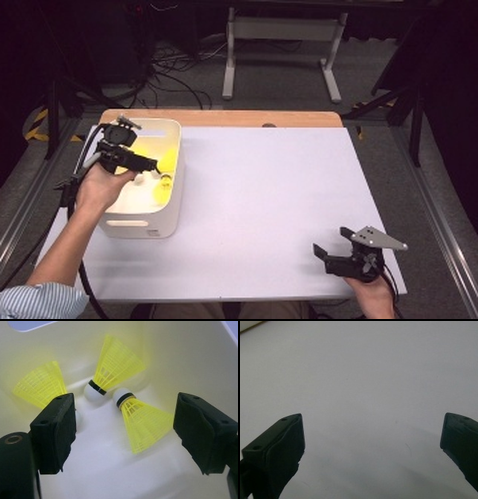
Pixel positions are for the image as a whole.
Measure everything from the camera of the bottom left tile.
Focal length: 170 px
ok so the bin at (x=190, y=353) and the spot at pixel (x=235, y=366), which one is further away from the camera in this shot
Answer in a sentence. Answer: Of the bin at (x=190, y=353) and the spot at pixel (x=235, y=366), the one sitting further away is the bin at (x=190, y=353).
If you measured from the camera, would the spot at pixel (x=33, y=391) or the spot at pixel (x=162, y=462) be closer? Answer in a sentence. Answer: Checking the spot at pixel (x=33, y=391) against the spot at pixel (x=162, y=462), the one with less depth is the spot at pixel (x=33, y=391).
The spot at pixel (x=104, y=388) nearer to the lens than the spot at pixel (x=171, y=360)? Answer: Nope.
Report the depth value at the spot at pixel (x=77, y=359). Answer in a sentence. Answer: The z-distance from the camera to the spot at pixel (x=77, y=359) is 23.1 cm.
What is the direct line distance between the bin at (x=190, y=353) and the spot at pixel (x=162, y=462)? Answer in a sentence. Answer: Between the bin at (x=190, y=353) and the spot at pixel (x=162, y=462), the distance is 14.2 cm.
